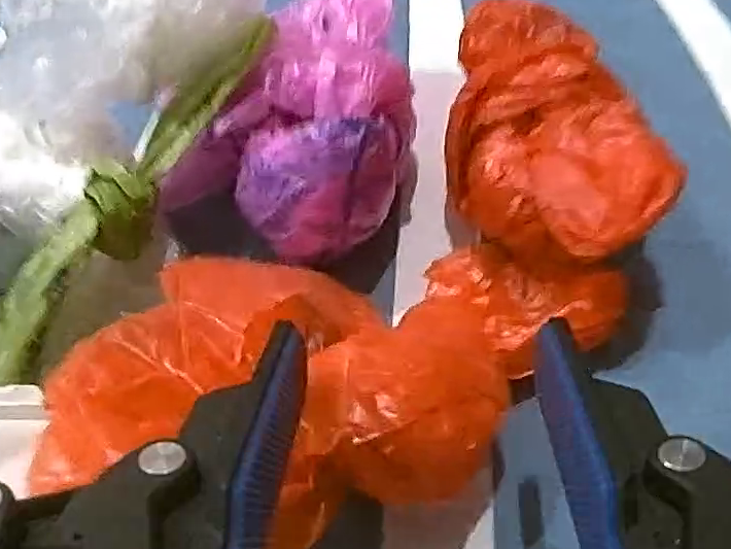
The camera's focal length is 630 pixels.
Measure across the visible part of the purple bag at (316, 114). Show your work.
Real size ~ 6.2 cm
Endpoints: (254, 73), (407, 174)
Size in pixels = sqrt((407 - 254)**2 + (174 - 73)**2) = 183 px
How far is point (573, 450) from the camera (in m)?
0.09
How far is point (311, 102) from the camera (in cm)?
19.5
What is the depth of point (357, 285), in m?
0.20
